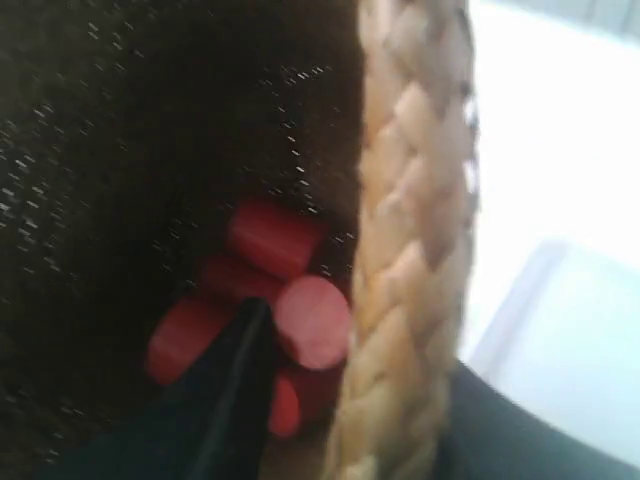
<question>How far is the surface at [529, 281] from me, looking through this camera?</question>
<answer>44.8 centimeters</answer>
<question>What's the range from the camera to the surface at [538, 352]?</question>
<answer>41.4 centimeters</answer>
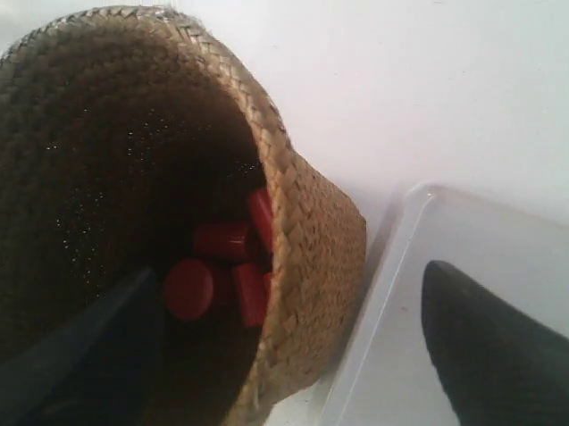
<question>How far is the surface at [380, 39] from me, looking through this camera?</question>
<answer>44.7 centimeters</answer>
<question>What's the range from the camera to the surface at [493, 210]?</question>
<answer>37.3 centimeters</answer>
